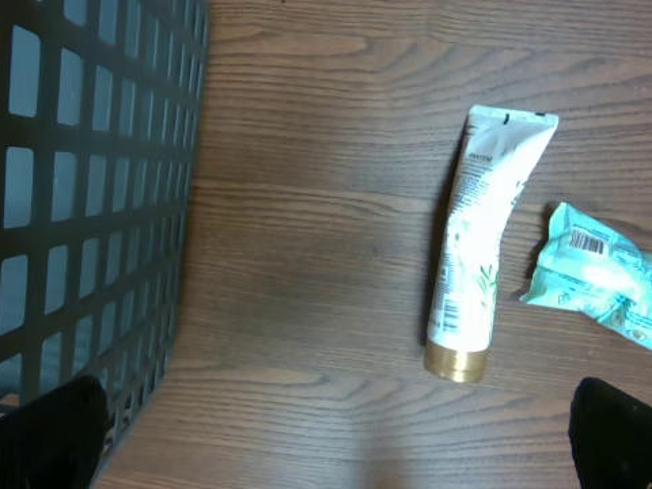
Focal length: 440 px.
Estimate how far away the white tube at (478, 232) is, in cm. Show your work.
True size ~ 20.4 cm
Edges: (437, 374), (515, 111)
Size in pixels = sqrt((515 - 437)**2 + (374 - 111)**2) = 274 px
Distance = focal length * true size / size in pixels = 440 * 20.4 / 274 = 32.8 cm
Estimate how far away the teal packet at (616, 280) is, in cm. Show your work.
True size ~ 6.5 cm
Edges: (600, 323), (631, 243)
Size in pixels = sqrt((631 - 600)**2 + (323 - 243)**2) = 86 px
Distance = focal length * true size / size in pixels = 440 * 6.5 / 86 = 33.3 cm
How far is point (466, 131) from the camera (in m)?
0.345
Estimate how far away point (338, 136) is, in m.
0.361
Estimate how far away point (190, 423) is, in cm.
40.6
